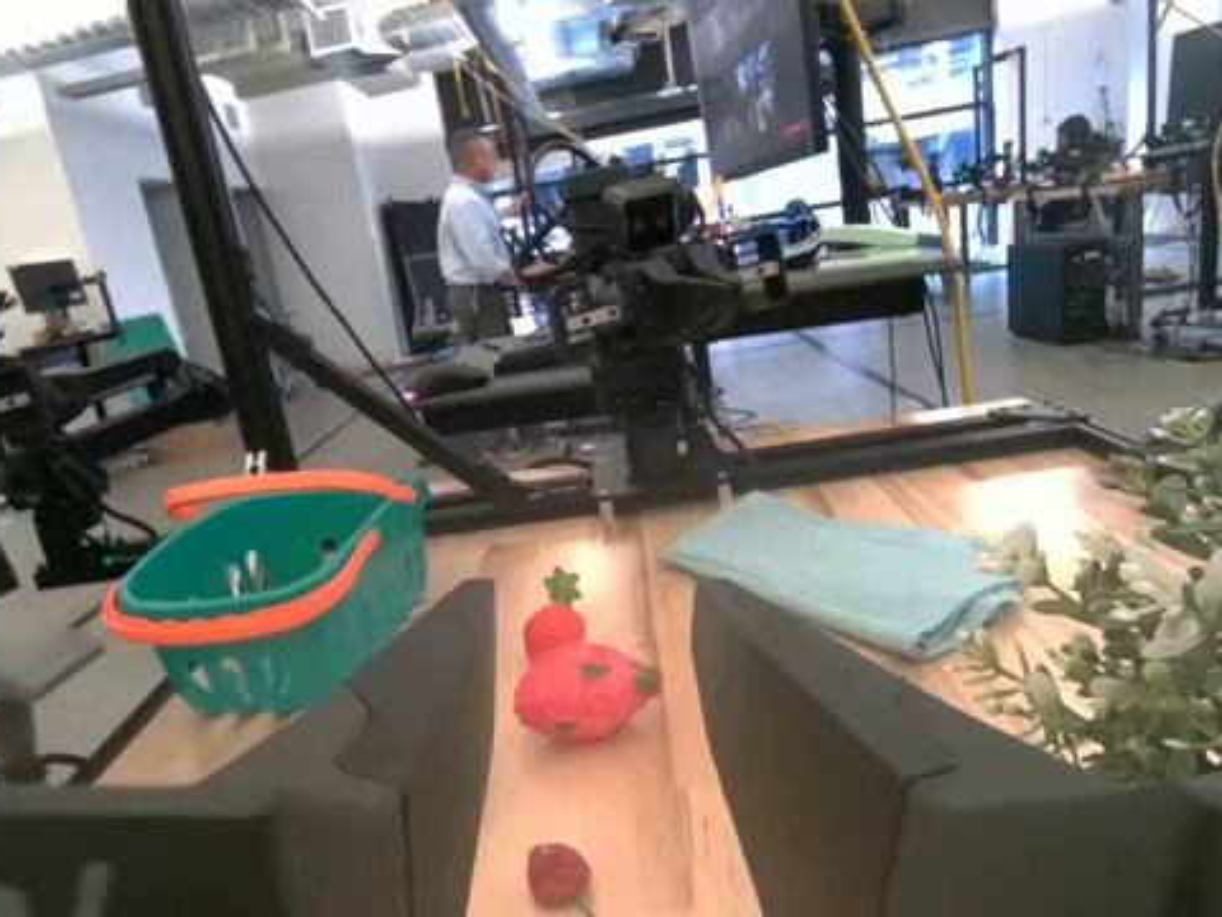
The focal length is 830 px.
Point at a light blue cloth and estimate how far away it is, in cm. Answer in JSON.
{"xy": [887, 584], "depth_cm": 52.0}
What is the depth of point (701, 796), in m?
0.383
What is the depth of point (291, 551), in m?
0.656
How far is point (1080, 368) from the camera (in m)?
3.615
